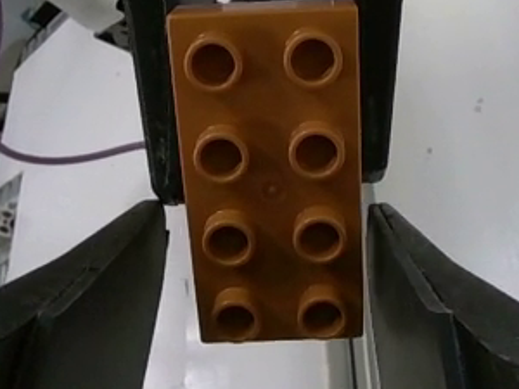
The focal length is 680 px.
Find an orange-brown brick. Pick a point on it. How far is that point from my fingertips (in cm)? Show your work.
Where the fingertips would meet: at (263, 215), depth ≈ 14.9 cm
Orange-brown brick: at (263, 168), depth ≈ 12.0 cm
Ahead = object depth − fingertip depth = 12.0 − 14.9 = -2.9 cm
Right of the fingertips ≈ 0.1 cm
Down from the fingertips ≈ -1.2 cm
Total distance = √(ahead² + right² + down²) = √((-2.9)² + 0.1² + (-1.2)²) = 3.1 cm
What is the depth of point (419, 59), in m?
0.45
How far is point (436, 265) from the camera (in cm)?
10.4
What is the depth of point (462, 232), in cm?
37.8
